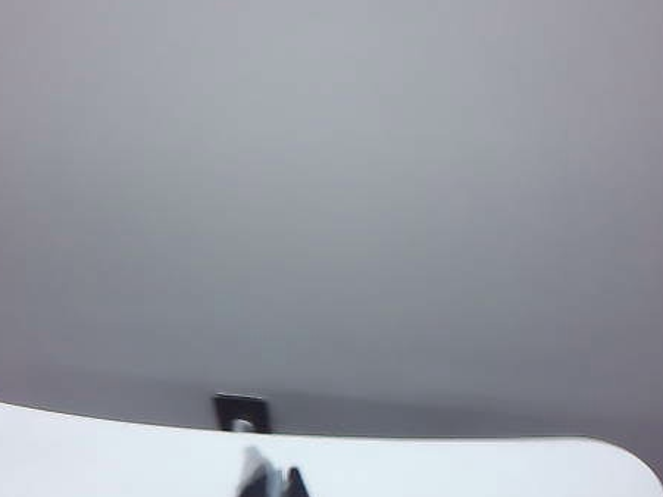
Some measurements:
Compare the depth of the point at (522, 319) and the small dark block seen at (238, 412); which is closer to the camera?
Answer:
point at (522, 319)
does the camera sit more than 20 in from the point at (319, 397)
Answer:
yes
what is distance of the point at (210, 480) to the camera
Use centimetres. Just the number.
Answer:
52.8
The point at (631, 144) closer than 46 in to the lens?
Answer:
yes
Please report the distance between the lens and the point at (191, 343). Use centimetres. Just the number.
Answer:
99.6
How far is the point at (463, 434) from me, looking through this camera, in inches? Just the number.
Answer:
36.7
